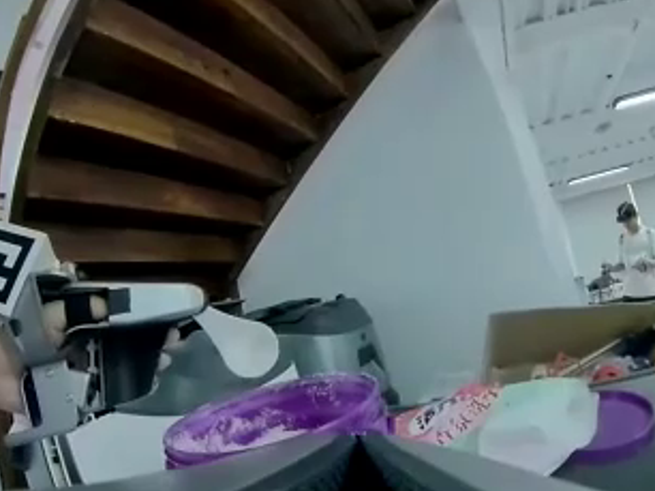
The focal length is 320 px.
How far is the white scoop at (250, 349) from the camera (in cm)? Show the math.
True size: about 6.1 cm
Edges: (227, 314), (267, 375)
Size in the image = sqrt((267 - 227)^2 + (375 - 314)^2) = 73 px
Depth = focal length * true size / size in the image = 320 * 6.1 / 73 = 26.7 cm
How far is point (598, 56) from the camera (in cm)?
210.2
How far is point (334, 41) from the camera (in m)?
1.310
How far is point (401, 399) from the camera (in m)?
1.558
